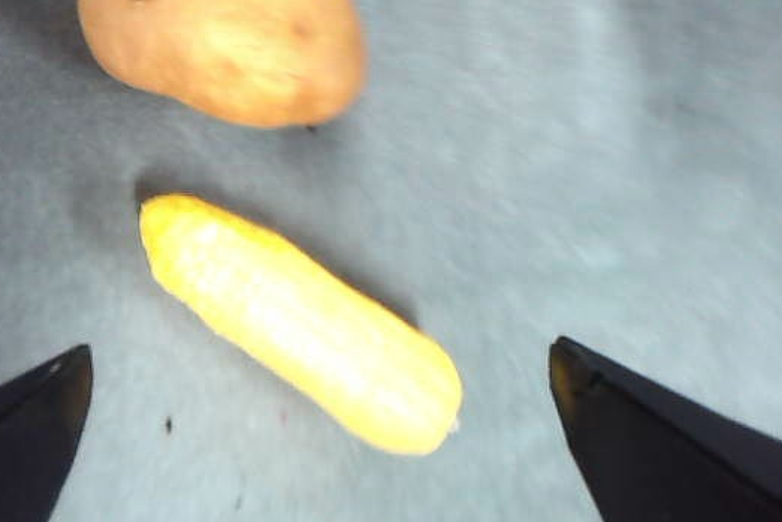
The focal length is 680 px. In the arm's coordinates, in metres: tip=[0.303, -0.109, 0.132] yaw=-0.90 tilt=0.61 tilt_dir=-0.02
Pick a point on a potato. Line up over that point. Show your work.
Potato: pixel (225, 20)
Going straight down, the gripper lands at: (186, 333)
Error right in the picture ~ -0.002 m
Error up in the picture ~ 0.094 m
Picture right, in the arm's axes = (cos(yaw), sin(yaw)) = (cos(-0.90), sin(-0.90)) = (0.622, -0.783)
Picture up, in the arm's axes = (-sin(yaw), cos(yaw)) = (0.783, 0.622)
Move = error right * picture right + error up * picture up = -0.002 * (0.622, -0.783) + 0.094 * (0.783, 0.622) = (0.072, 0.060) m
New position = tip + move = (0.303, -0.109) + (0.072, 0.060) = (0.375, -0.049) m
Distance to move = sqrt(0.072**2 + 0.060**2) = 0.094 m
Already lined up (within 0.02 m)? 0.094 >= 0.02, so no
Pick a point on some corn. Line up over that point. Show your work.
Corn: pixel (299, 322)
Going straight down, the gripper lands at: (186, 333)
Error right in the picture ~ 0.029 m
Error up in the picture ~ 0.004 m
Picture right, in the arm's axes = (cos(yaw), sin(yaw)) = (cos(-0.90), sin(-0.90)) = (0.622, -0.783)
Picture up, in the arm's axes = (-sin(yaw), cos(yaw)) = (0.783, 0.622)
Move = error right * picture right + error up * picture up = 0.029 * (0.622, -0.783) + 0.004 * (0.783, 0.622) = (0.021, -0.020) m
New position = tip + move = (0.303, -0.109) + (0.021, -0.020) = (0.324, -0.129) m
Distance to move = sqrt(0.021**2 + (-0.020)**2) = 0.029 m
Already lined up (within 0.02 m)? 0.029 >= 0.02, so no
